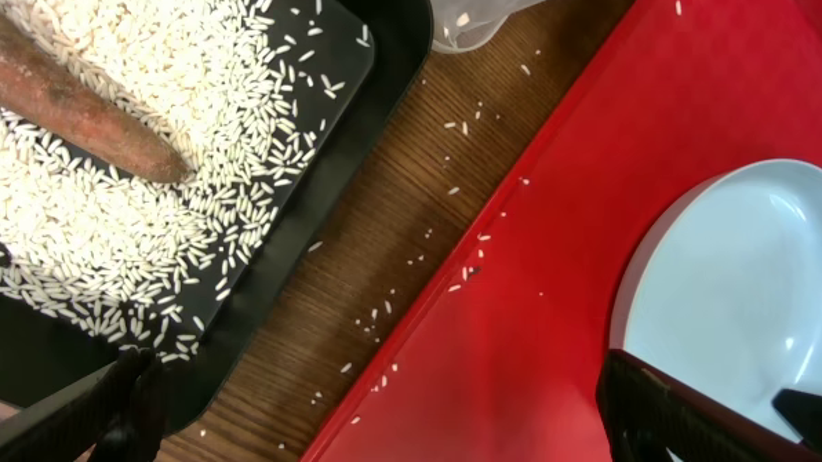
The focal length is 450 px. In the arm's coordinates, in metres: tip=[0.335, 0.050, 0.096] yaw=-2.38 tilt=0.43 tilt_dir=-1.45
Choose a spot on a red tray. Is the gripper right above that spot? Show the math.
Red tray: at (694, 101)
Going straight down, the gripper lands at: (317, 264)
Error right in the image ≈ 0.202 m
Error up in the image ≈ 0.081 m
Image right, in the arm's axes = (cos(yaw), sin(yaw)) = (cos(-2.38), sin(-2.38)) = (-0.724, -0.690)
Image up, in the arm's axes = (-sin(yaw), cos(yaw)) = (0.690, -0.724)
Move = error right × image right + error up × image up = 0.202 × (-0.724, -0.690) + 0.081 × (0.690, -0.724) = (-0.090, -0.198) m
Goal = tip + move = (0.335, 0.050) + (-0.090, -0.198) = (0.245, -0.148) m
Distance to move = √((-0.090)² + (-0.198)²) = 0.217 m
Lined up (within 0.02 m)? 0.217 ≥ 0.02, so no
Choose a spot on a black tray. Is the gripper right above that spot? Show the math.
Black tray: at (17, 353)
Going straight down, the gripper lands at: (317, 264)
Error right in the image ≈ -0.106 m
Error up in the image ≈ -0.023 m
Image right, in the arm's axes = (cos(yaw), sin(yaw)) = (cos(-2.38), sin(-2.38)) = (-0.724, -0.690)
Image up, in the arm's axes = (-sin(yaw), cos(yaw)) = (0.690, -0.724)
Move = error right × image right + error up × image up = -0.106 × (-0.724, -0.690) + (-0.023) × (0.690, -0.724) = (0.061, 0.090) m
Goal = tip + move = (0.335, 0.050) + (0.061, 0.090) = (0.396, 0.140) m
Distance to move = √(0.061² + 0.090²) = 0.109 m
Lined up (within 0.02 m)? 0.109 ≥ 0.02, so no
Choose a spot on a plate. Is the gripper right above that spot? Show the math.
Plate: at (719, 308)
Going straight down, the gripper lands at: (317, 264)
Error right in the image ≈ 0.239 m
Error up in the image ≈ -0.039 m
Image right, in the arm's axes = (cos(yaw), sin(yaw)) = (cos(-2.38), sin(-2.38)) = (-0.724, -0.690)
Image up, in the arm's axes = (-sin(yaw), cos(yaw)) = (0.690, -0.724)
Move = error right × image right + error up × image up = 0.239 × (-0.724, -0.690) + (-0.039) × (0.690, -0.724) = (-0.200, -0.137) m
Goal = tip + move = (0.335, 0.050) + (-0.200, -0.137) = (0.135, -0.087) m
Distance to move = √((-0.200)² + (-0.137)²) = 0.242 m
Lined up (within 0.02 m)? 0.242 ≥ 0.02, so no
